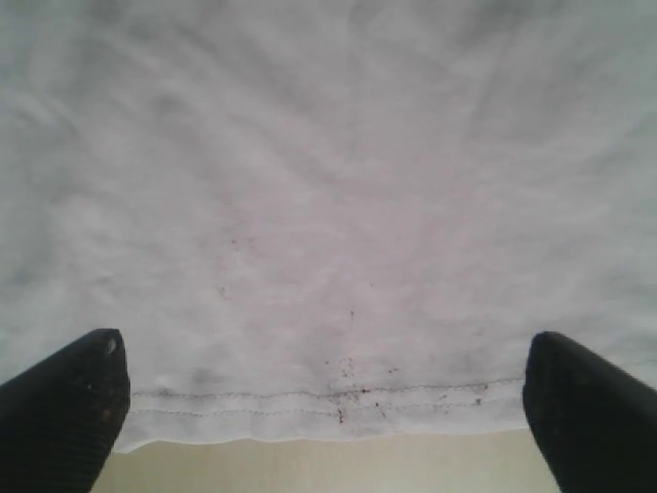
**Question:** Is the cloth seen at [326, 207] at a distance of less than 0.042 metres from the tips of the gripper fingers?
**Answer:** no

